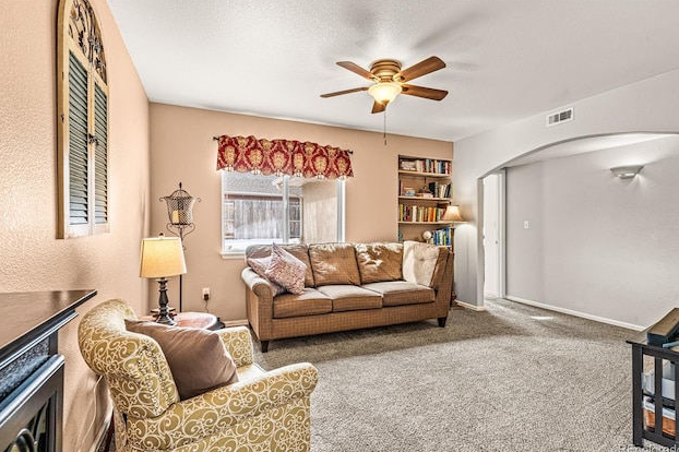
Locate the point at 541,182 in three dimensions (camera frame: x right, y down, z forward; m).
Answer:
(2.97, -0.63, 5.14)

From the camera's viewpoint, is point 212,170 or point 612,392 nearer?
point 612,392

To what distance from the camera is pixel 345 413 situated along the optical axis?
7.19 ft

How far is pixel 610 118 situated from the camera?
10.7 feet

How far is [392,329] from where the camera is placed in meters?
3.92

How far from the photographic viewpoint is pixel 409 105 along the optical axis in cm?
380

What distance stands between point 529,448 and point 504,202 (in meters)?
4.45

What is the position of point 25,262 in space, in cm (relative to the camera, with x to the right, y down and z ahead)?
(-100, 12, 111)

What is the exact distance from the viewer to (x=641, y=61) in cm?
271

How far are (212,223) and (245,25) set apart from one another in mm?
2316

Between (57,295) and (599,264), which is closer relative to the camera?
(57,295)

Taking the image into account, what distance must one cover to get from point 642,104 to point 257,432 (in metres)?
3.89

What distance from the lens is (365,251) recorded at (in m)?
4.41

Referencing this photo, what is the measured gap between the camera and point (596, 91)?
328 cm

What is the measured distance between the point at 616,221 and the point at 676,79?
1979 mm

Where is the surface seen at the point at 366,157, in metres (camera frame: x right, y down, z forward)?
(0.37, -0.95, 4.85)

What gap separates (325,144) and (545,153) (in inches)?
117

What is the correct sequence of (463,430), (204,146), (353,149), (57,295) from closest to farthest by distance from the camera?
(57,295) → (463,430) → (204,146) → (353,149)

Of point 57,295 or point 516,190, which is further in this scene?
point 516,190

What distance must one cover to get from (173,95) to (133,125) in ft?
2.86

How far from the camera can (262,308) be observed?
3230 millimetres

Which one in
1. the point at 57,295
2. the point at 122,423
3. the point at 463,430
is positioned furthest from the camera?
the point at 463,430

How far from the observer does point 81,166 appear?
5.19 ft
